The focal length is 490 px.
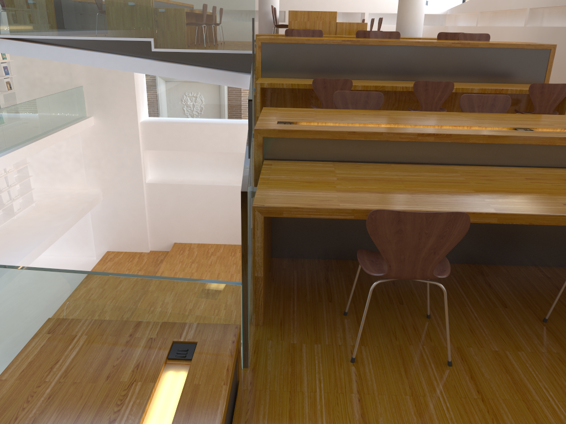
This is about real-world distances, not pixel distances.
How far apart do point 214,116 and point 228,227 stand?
3053 mm

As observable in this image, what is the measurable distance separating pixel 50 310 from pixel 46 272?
18 centimetres

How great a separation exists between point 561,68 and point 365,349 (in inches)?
236

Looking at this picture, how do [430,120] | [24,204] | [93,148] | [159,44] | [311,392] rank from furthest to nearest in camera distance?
[93,148] > [24,204] > [159,44] > [430,120] > [311,392]

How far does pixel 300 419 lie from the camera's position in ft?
5.80

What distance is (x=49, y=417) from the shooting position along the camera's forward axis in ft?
4.75

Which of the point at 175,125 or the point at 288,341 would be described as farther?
the point at 175,125

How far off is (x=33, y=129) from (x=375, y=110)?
28.7 feet

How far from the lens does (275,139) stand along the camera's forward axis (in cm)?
278

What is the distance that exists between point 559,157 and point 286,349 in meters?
1.90

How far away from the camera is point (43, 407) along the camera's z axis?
4.87ft

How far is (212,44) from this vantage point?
7.71m

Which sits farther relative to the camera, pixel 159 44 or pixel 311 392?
pixel 159 44

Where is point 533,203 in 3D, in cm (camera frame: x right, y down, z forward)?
(112, -4, 219)

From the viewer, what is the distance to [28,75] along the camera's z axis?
12.4 m

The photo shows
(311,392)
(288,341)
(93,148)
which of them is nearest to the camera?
(311,392)

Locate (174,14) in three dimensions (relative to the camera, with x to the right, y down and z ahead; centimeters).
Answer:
(-168, -305, 757)

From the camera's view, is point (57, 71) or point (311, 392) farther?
point (57, 71)

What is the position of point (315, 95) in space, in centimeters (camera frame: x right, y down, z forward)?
(36, -128, 541)

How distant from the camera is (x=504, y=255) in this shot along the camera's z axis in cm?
293

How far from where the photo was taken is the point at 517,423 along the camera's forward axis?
177cm

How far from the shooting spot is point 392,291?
8.65 feet

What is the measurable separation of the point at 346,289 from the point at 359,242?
0.38 m
